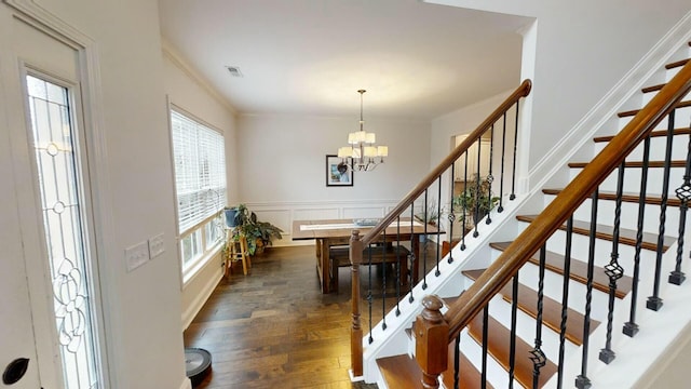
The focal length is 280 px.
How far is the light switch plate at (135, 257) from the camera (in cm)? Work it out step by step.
Opposite edges: (147, 240), (127, 271)
Real size ≈ 17.8 cm
Apparent size = √((147 − 127)² + (271 − 240)²) = 37 px
Distance = focal length × real size ÷ apparent size = 280 × 17.8 ÷ 37 = 134.7 cm
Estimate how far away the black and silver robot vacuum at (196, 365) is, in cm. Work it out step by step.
Opposite edges: (190, 347), (193, 388)
Real size ≈ 31.5 cm
Apparent size = √((193 − 190)² + (388 − 347)²) = 41 px
Distance = focal length × real size ÷ apparent size = 280 × 31.5 ÷ 41 = 215.1 cm
